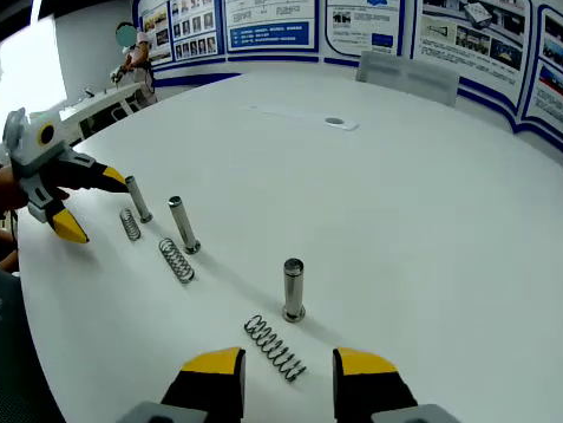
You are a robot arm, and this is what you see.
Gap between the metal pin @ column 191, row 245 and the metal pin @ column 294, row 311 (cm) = 10
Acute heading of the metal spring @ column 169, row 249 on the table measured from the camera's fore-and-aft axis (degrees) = 42
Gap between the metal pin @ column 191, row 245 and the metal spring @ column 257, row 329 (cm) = 9
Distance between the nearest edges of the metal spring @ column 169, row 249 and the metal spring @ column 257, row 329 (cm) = 6
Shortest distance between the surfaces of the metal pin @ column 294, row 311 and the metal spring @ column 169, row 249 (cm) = 8
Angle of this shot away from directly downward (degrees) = 50
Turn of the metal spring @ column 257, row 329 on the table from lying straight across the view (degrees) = 53
